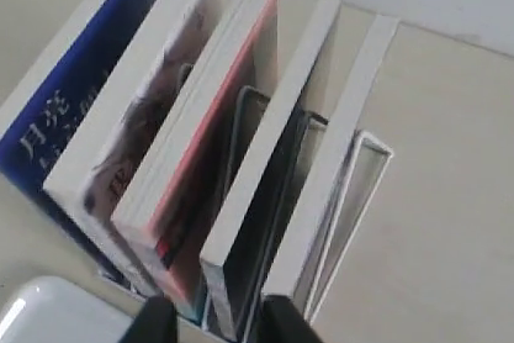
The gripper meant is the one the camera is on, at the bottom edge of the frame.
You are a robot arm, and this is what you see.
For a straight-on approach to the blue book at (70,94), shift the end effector 0.069 metres left and 0.008 metres up.
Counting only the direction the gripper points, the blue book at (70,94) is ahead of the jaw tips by 0.183 metres.
